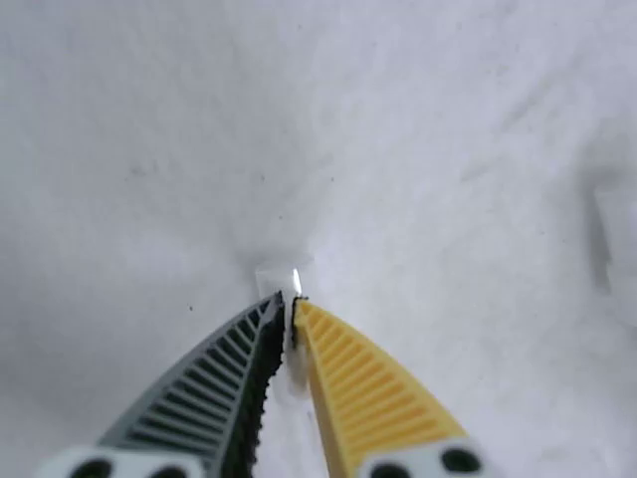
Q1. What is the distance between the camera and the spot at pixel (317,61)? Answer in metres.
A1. Somewhere near 0.121 m.

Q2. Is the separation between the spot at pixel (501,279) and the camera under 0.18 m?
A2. Yes

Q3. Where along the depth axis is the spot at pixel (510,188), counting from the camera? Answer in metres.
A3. 0.131 m or so.

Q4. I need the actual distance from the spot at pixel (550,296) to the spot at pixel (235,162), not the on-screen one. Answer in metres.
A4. Roughly 0.104 m in a straight line.

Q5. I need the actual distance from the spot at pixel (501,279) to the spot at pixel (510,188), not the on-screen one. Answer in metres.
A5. Roughly 0.028 m.

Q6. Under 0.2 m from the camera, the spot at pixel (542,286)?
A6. Yes

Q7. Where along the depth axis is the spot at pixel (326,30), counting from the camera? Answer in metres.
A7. Approximately 0.119 m.

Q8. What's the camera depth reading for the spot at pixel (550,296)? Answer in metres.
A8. It's about 0.140 m away.

